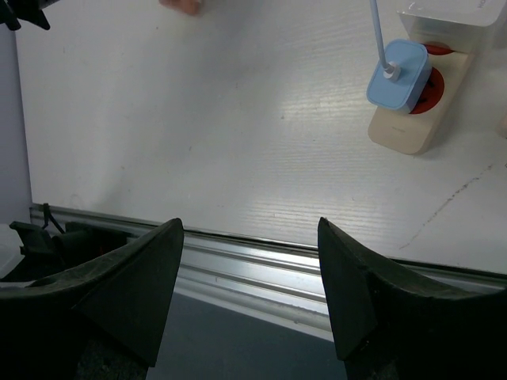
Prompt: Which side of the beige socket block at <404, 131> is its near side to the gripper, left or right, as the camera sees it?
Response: Left

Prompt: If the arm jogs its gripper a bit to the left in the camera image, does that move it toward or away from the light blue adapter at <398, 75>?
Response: Away from

